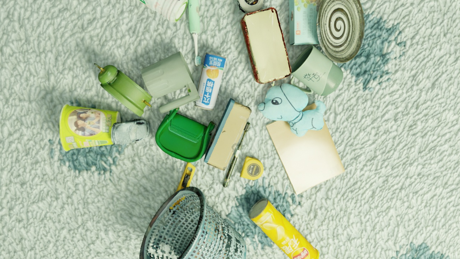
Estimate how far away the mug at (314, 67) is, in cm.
81.7
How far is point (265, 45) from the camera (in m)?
0.758
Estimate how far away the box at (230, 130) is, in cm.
82.1
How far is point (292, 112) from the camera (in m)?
0.808
